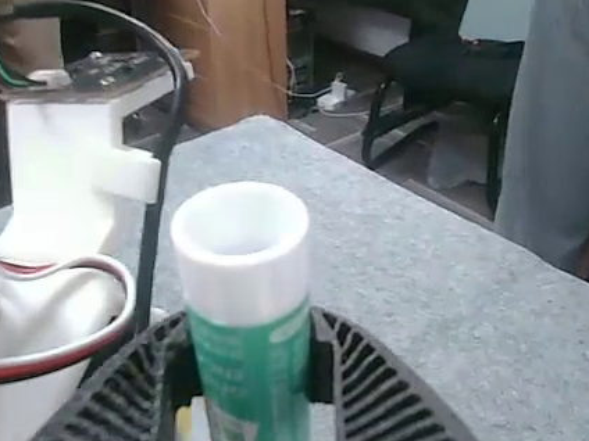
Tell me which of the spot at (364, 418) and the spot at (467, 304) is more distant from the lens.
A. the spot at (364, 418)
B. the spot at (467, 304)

B. the spot at (467, 304)

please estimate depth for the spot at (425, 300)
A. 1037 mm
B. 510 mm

B. 510 mm

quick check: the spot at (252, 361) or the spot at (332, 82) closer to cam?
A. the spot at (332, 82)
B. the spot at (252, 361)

B. the spot at (252, 361)

